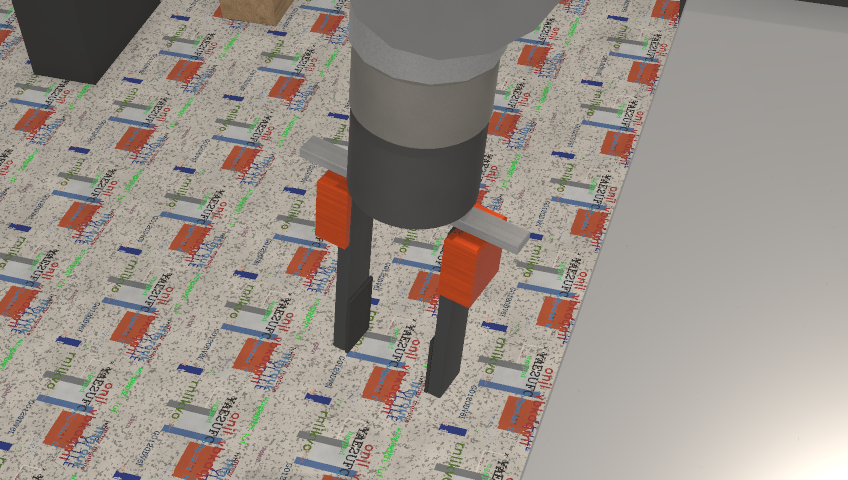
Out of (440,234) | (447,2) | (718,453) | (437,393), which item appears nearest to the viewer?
(447,2)

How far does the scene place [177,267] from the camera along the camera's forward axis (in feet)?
8.223

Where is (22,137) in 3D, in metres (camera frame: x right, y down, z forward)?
(-0.788, -0.201, 2.793)

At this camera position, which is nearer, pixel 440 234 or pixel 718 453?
pixel 718 453

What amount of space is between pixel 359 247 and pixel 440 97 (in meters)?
0.148

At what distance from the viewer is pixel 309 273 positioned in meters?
2.478

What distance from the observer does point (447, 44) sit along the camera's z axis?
570mm

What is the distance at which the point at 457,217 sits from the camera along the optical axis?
0.674 metres

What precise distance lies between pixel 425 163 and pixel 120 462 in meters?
1.675

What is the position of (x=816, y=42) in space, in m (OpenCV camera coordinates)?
(0.379, -0.191, 1.374)

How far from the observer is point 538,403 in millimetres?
2241

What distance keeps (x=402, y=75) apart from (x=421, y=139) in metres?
0.037

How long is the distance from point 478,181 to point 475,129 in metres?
0.043

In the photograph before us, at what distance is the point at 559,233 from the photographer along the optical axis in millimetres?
2516

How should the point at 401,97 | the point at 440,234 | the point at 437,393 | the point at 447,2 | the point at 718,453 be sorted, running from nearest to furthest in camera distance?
the point at 447,2, the point at 401,97, the point at 437,393, the point at 718,453, the point at 440,234

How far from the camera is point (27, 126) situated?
9.243ft

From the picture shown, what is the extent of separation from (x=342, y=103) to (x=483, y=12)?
226.9cm

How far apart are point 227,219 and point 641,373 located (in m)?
1.597

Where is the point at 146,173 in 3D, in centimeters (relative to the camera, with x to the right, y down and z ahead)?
(-52.5, -12.6, 269.4)

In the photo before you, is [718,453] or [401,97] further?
[718,453]

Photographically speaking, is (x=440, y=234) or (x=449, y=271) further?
(x=440, y=234)

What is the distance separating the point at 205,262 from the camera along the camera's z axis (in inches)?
98.88

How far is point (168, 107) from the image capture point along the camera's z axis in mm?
2837
